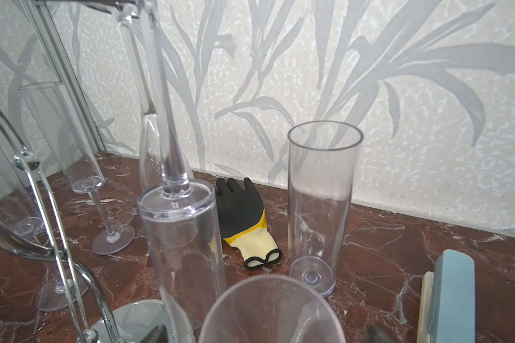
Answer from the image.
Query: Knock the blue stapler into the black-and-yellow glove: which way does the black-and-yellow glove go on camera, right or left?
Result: left
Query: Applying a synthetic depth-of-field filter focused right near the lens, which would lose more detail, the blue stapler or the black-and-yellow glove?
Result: the black-and-yellow glove
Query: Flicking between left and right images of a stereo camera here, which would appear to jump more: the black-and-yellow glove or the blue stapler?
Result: the blue stapler
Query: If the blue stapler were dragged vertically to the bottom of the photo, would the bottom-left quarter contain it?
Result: no
